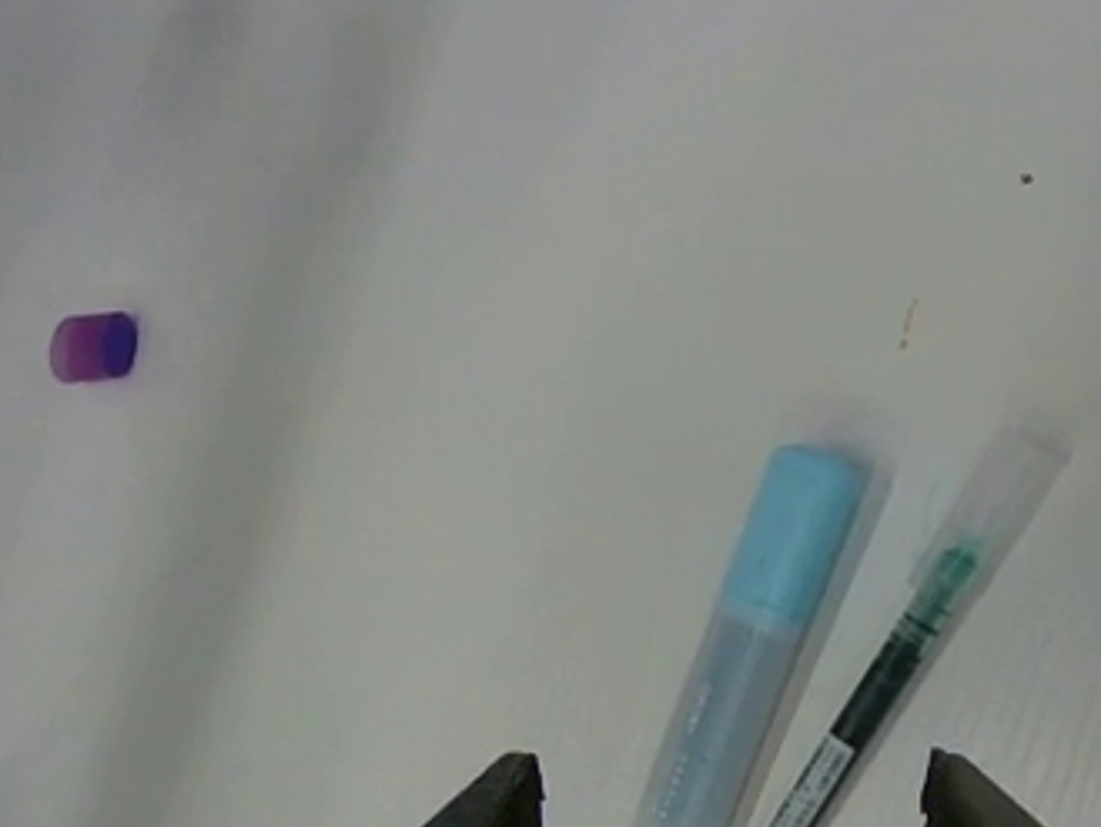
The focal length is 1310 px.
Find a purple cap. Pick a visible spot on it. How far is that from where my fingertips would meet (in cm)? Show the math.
Where the fingertips would meet: pixel (730, 789), depth ≈ 14.9 cm
Purple cap: pixel (95, 343), depth ≈ 48.6 cm
Ahead = object depth − fingertip depth = 48.6 − 14.9 = 33.7 cm
Right of the fingertips ≈ -24.2 cm
Down from the fingertips ≈ -11.9 cm
Distance = √(ahead² + right² + down²) = √(33.7² + (-24.2)² + (-11.9)²) = 43.2 cm
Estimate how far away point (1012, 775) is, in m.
0.295
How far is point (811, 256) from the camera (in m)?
0.348
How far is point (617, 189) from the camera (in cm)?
38.7
